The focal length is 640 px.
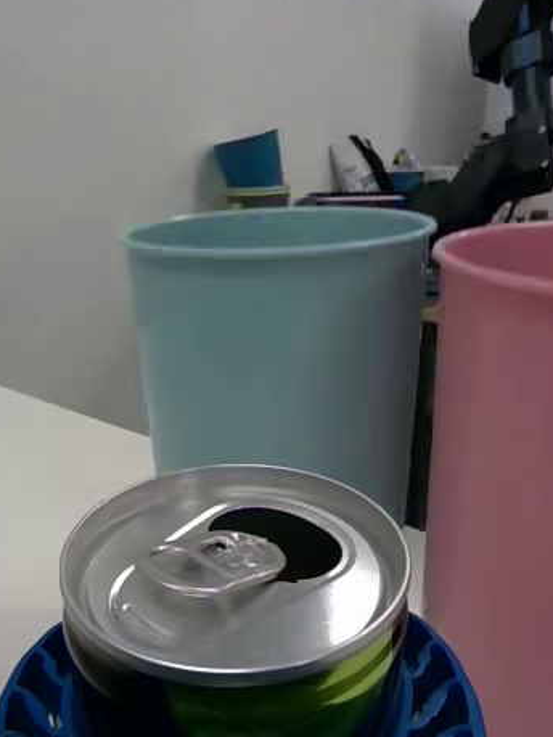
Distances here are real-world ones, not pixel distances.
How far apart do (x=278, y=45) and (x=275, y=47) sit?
0.56 inches

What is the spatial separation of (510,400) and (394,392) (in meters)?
0.10

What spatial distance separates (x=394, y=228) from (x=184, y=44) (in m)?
1.62

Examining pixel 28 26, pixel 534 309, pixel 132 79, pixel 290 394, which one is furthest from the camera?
pixel 132 79

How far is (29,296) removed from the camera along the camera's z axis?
1.46 metres

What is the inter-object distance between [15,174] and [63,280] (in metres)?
0.27

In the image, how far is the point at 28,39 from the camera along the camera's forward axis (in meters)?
1.36

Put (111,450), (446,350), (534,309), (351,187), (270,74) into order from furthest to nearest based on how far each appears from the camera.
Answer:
1. (351,187)
2. (270,74)
3. (111,450)
4. (446,350)
5. (534,309)

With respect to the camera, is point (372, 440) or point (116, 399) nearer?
point (372, 440)

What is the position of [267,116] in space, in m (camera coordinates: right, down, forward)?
(-0.031, -0.811, 2.086)

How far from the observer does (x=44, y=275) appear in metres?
1.49

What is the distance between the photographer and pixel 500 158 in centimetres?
52.3

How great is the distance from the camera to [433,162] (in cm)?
320.9

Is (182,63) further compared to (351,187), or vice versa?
(351,187)

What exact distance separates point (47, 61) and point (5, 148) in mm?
226

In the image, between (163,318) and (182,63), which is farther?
(182,63)

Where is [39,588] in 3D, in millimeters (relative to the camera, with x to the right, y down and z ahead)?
(-154, 144, 393)

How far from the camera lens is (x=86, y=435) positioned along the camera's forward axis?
60.9 cm

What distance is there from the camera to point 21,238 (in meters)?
1.42

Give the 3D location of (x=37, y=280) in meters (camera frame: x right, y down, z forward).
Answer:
(-0.564, -0.208, 1.472)

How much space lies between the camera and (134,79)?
161.9cm

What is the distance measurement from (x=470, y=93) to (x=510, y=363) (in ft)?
11.95

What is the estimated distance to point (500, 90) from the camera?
295.2 centimetres
